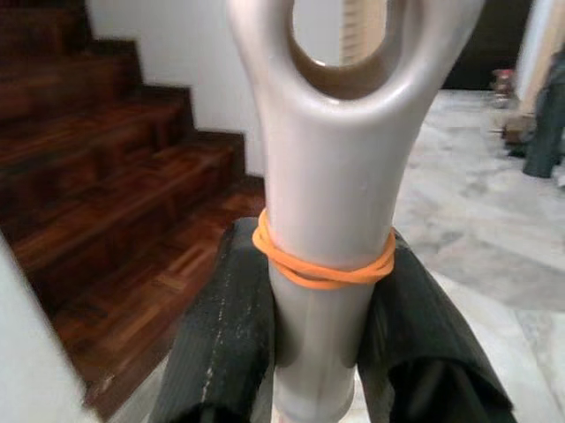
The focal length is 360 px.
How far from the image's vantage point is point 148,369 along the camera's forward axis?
2.764ft

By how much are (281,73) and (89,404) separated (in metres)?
0.875

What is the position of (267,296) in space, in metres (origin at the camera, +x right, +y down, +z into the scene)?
(-0.003, 0.015, 0.064)

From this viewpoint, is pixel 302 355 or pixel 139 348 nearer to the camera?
pixel 302 355

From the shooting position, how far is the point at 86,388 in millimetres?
741

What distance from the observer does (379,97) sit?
3.15 inches

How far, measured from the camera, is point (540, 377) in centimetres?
90.3

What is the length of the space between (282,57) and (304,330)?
0.056 meters

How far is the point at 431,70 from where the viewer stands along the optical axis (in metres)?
0.079

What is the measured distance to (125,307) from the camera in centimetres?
90.5

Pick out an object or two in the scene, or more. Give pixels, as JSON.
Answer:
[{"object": "pale broom handle", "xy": [329, 167]}, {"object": "orange rubber band", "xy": [320, 270]}]

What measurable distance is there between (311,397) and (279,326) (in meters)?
0.025

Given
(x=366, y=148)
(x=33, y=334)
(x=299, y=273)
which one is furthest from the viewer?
(x=33, y=334)

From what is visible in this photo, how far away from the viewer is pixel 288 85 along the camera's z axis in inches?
3.12

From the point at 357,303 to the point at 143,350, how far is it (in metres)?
0.885

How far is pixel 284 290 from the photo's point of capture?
2.49 inches

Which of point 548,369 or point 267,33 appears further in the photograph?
point 548,369

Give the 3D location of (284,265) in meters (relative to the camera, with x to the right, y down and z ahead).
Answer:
(0.000, 0.009, 0.060)
